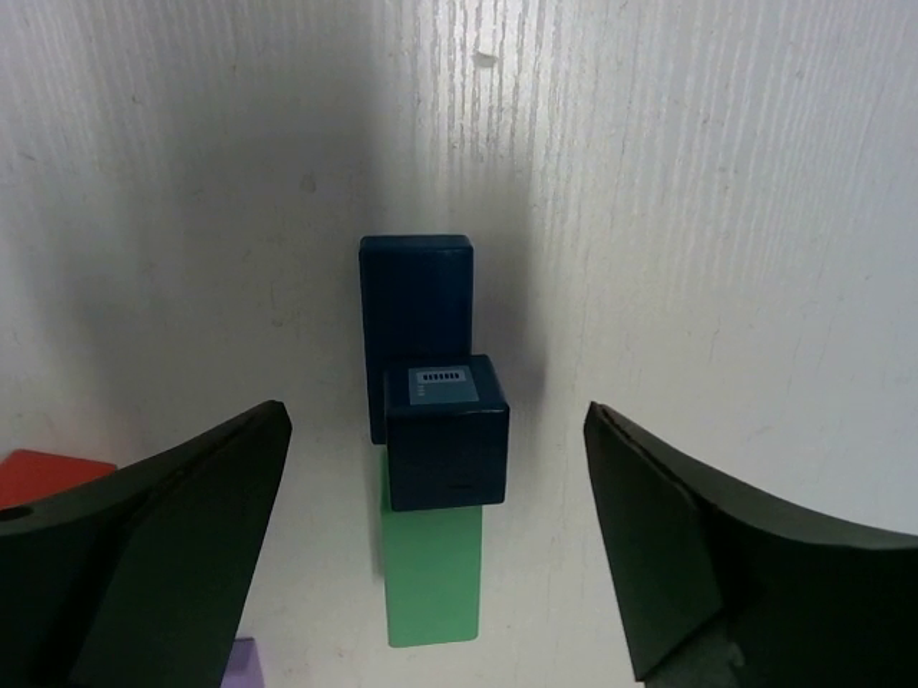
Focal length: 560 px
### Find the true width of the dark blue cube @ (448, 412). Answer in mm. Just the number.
29

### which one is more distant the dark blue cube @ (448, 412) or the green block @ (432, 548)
green block

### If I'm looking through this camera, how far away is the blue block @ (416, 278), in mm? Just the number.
148

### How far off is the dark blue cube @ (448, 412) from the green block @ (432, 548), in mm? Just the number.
56

